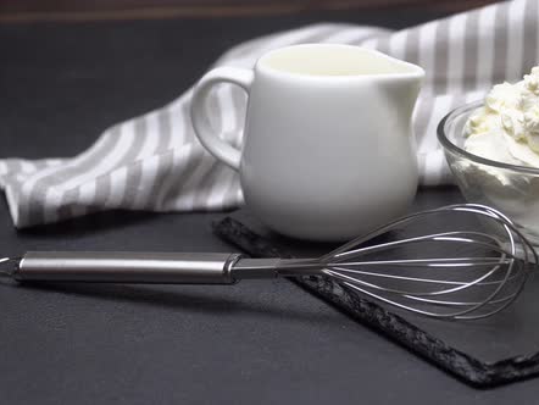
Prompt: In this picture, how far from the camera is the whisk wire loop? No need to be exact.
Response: 0.80 m

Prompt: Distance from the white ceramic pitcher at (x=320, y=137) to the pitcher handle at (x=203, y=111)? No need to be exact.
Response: 0.09 m

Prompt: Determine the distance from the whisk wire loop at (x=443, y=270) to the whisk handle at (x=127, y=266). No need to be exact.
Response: 0.15 m

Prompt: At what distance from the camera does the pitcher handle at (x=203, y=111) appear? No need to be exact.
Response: 0.87 m

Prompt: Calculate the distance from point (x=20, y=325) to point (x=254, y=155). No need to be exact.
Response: 0.15 m

